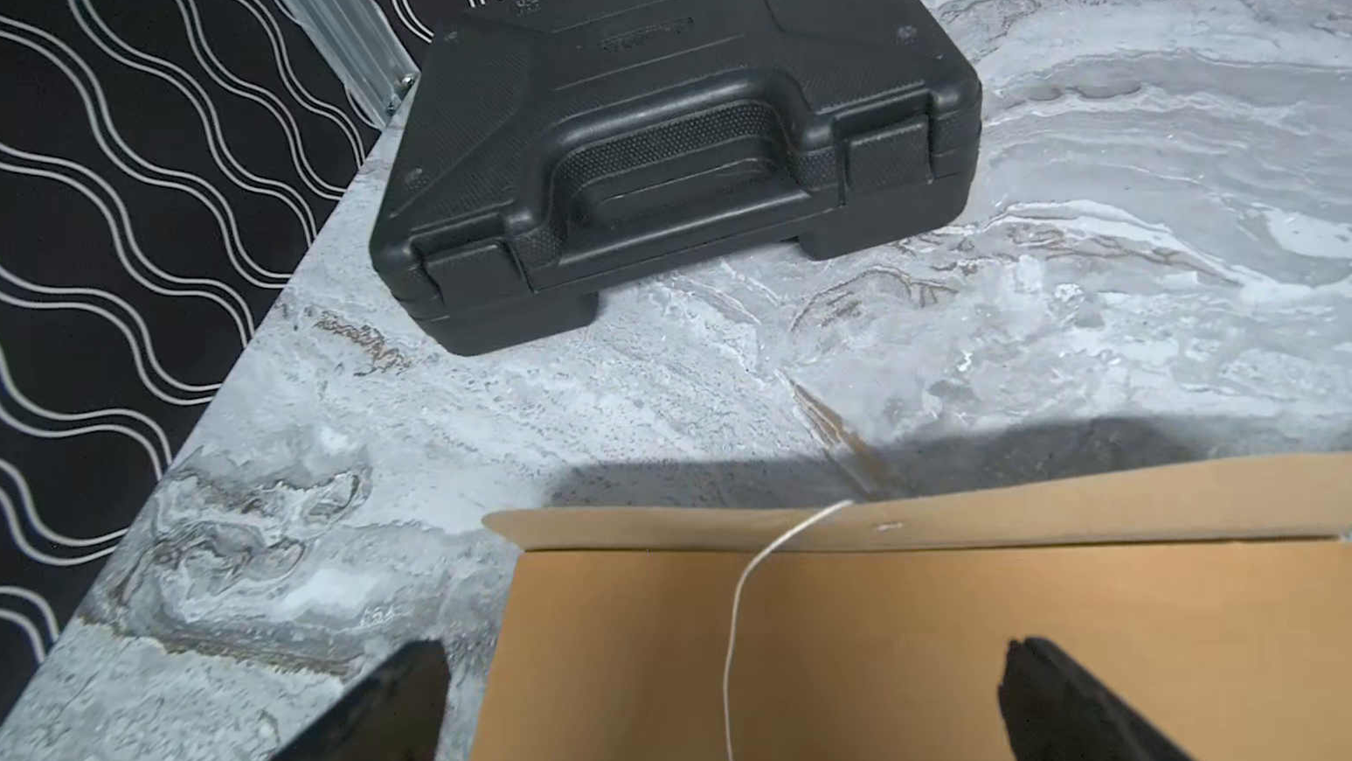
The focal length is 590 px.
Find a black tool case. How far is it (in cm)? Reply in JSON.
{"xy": [723, 95], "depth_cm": 22.1}
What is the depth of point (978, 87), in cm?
20.1
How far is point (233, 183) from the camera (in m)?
0.329
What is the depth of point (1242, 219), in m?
0.221
